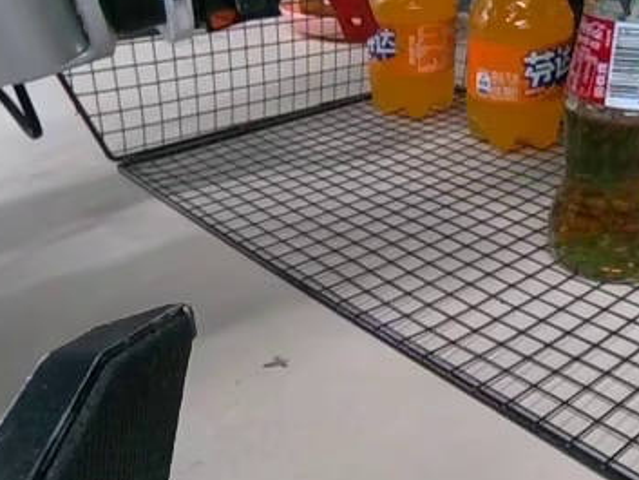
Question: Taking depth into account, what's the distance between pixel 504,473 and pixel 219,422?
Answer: I get 9.3 cm.

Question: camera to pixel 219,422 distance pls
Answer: Around 23.8 cm.

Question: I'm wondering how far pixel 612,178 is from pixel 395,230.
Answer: Best guess: 10.9 cm.

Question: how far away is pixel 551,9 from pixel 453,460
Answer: Around 27.4 cm, point to point.

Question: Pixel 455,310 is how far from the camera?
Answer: The camera is 28.7 cm from pixel 455,310.

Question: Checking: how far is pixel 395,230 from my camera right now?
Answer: It's 35.0 cm away.

